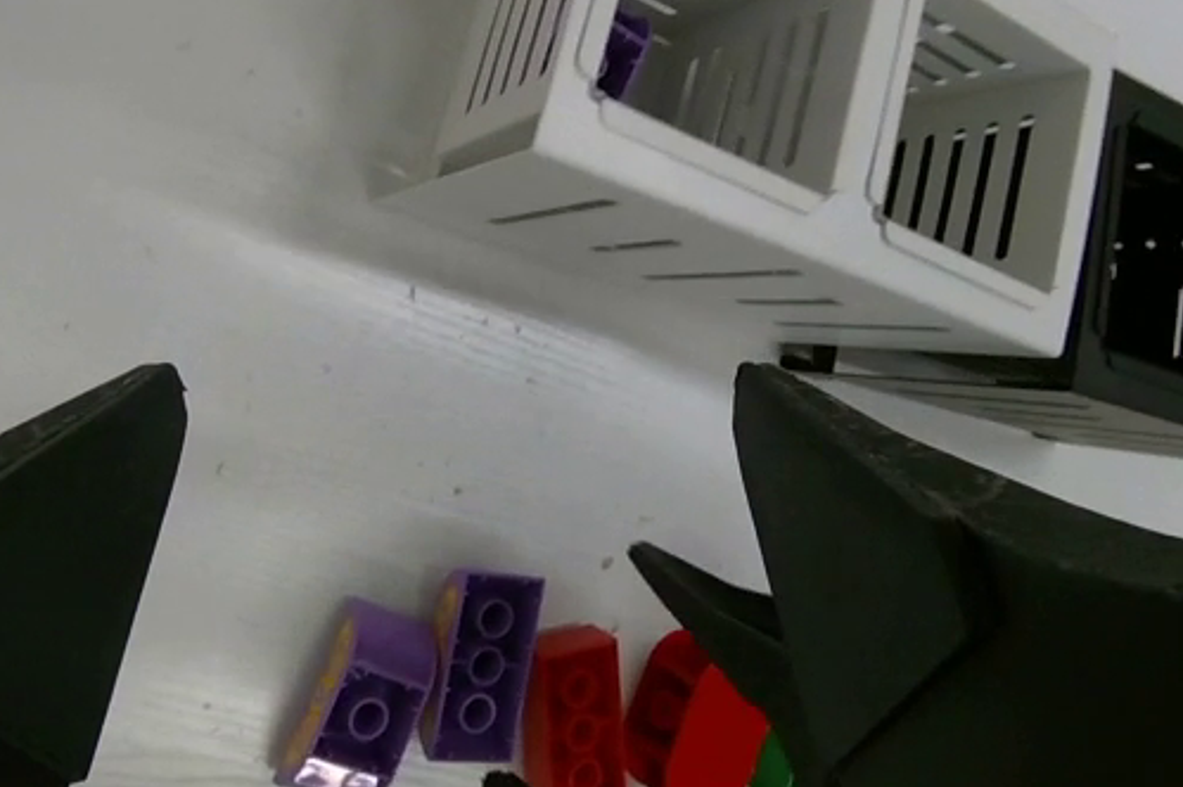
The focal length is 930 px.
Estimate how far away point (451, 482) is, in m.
0.336
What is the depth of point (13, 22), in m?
0.282
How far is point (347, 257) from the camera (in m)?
0.323
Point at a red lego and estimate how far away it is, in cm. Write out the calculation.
Position in the image: (572, 714)
Edge pixels: (524, 730), (621, 724)
Span in the image = √((621 - 524)² + (730 - 724)²) = 97 px
True span ≈ 3.6 cm
Distance from the camera = focal length × true span / span in the image = 930 × 3.6 / 97 = 34.5 cm
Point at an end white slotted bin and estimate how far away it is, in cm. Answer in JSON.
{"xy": [847, 152], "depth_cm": 24.5}
